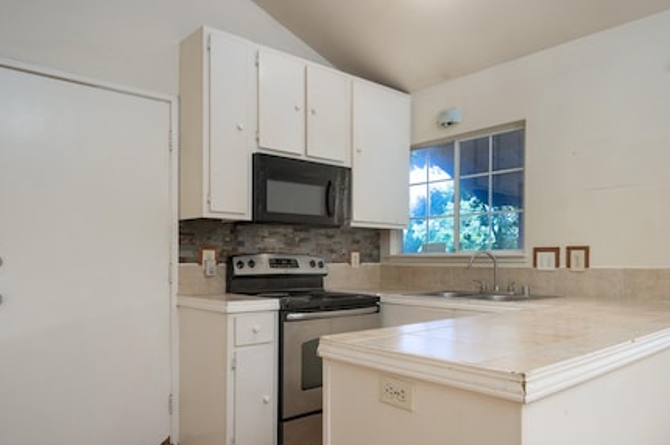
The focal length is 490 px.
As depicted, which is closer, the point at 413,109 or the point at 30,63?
the point at 30,63

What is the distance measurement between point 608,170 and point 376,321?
164cm

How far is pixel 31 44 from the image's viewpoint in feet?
8.57

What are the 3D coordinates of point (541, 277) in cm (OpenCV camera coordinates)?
(131, 35, 301)

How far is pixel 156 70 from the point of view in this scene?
3021mm

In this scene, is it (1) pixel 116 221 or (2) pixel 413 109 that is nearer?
(1) pixel 116 221

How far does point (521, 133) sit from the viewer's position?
328cm

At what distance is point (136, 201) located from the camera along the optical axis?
2882 millimetres

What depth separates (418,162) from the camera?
4.00 meters

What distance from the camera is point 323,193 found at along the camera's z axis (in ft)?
10.9

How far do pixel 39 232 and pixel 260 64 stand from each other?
1540mm

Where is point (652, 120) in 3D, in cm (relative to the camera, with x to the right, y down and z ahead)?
(171, -54, 258)

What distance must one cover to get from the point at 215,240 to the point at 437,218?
170 centimetres

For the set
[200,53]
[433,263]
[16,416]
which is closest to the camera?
[16,416]

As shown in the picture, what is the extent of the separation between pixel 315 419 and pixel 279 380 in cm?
35

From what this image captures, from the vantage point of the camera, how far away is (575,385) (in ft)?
3.25

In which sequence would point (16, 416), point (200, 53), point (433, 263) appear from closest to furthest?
point (16, 416)
point (200, 53)
point (433, 263)

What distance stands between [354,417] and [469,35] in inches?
107

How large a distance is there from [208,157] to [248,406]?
140cm

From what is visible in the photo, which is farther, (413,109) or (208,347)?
(413,109)

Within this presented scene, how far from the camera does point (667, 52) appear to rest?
2541 mm

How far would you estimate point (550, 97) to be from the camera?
3033 millimetres

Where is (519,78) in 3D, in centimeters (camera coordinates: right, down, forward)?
(122, -94, 321)
